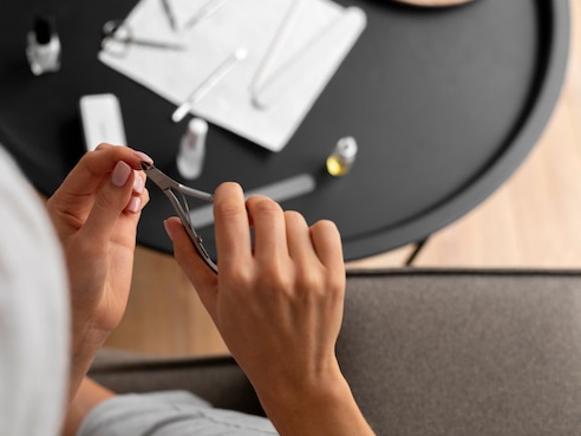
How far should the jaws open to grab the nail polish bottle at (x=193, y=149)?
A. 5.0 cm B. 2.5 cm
B.
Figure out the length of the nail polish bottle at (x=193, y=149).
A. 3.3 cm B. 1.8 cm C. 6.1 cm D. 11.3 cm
C.
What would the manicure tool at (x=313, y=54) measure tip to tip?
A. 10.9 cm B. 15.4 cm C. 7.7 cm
B.
